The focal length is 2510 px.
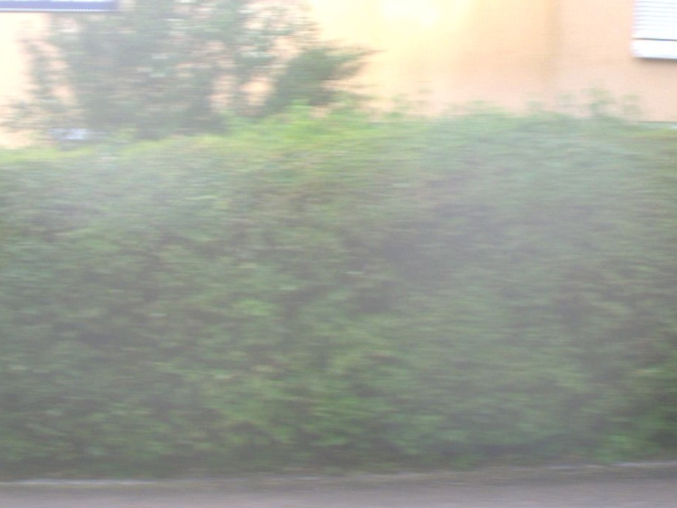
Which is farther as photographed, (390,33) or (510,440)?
(390,33)

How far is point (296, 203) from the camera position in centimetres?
1542

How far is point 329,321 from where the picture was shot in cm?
1526

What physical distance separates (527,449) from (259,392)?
5.53ft

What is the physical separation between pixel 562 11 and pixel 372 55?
2627 millimetres

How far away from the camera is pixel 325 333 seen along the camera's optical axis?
15.5 metres

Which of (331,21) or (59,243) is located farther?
(331,21)

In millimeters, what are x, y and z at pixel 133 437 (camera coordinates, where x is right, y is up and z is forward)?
(-1325, -1178, 16185)

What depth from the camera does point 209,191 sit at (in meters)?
15.8

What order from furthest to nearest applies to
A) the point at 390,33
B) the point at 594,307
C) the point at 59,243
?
the point at 390,33, the point at 59,243, the point at 594,307

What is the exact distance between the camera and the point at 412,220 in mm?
15034

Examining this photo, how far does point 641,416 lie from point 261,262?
8.21 ft

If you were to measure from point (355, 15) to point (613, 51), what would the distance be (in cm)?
303

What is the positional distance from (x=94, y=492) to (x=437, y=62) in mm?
7936

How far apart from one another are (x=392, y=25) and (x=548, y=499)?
32.6 feet

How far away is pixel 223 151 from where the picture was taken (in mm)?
16242

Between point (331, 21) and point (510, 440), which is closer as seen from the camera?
point (510, 440)

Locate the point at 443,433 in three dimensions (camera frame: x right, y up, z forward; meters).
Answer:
(0.64, -1.08, 15.25)

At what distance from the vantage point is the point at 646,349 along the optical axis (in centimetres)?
1511

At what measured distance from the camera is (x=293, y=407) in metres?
15.5

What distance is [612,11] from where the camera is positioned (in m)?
21.5

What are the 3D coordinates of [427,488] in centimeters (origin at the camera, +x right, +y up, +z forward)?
(53, -138, 1493)

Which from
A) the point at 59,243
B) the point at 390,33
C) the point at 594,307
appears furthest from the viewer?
the point at 390,33
